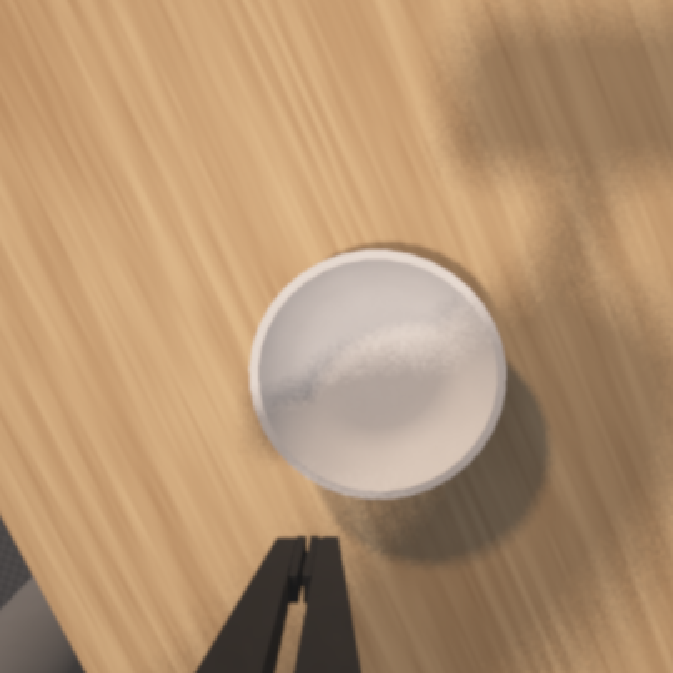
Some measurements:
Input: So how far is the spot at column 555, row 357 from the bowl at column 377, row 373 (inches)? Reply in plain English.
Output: The distance separating the spot at column 555, row 357 and the bowl at column 377, row 373 is roughly 2.5 inches.
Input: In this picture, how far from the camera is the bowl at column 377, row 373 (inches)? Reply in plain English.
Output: The distance from the camera to the bowl at column 377, row 373 is 9.1 inches.
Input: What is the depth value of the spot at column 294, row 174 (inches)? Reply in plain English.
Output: The image puts the spot at column 294, row 174 at a depth of 8.8 inches.
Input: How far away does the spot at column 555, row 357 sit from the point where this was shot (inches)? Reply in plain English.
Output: The spot at column 555, row 357 has a depth from the camera of 8.9 inches.
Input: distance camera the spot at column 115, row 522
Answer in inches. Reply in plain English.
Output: Measured from the camera, the spot at column 115, row 522 is 10.1 inches away.
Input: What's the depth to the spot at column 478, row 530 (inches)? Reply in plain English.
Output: As far as I can tell, the spot at column 478, row 530 is 9.6 inches from the camera.
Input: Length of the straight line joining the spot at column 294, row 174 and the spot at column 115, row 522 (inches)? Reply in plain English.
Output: The vector from the spot at column 294, row 174 to the spot at column 115, row 522 has a length of 5.9 inches.
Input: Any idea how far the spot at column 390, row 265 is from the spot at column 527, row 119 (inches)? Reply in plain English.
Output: A string stretched from the spot at column 390, row 265 to the spot at column 527, row 119 would measure 2.7 inches.
